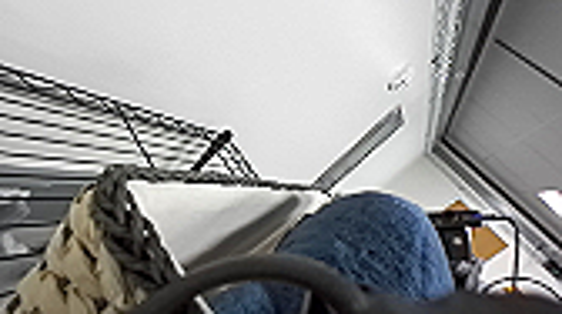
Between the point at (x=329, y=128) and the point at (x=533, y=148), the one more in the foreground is the point at (x=329, y=128).
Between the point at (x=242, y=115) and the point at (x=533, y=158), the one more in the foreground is the point at (x=242, y=115).
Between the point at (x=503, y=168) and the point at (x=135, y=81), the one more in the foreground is the point at (x=135, y=81).
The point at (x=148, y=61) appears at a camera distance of 59 centimeters.
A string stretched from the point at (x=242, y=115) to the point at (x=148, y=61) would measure 35 centimeters.
